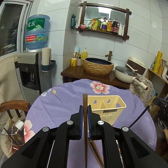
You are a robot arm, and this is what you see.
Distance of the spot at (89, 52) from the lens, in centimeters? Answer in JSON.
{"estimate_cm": 115.2}

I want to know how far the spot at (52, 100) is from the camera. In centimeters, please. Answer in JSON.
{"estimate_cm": 45.0}

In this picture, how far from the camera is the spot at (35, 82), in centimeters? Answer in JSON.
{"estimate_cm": 75.0}

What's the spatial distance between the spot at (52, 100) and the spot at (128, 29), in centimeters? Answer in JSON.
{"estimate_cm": 134.4}

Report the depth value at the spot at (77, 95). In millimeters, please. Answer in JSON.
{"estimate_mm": 515}

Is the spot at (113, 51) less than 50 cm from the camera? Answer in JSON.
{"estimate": false}

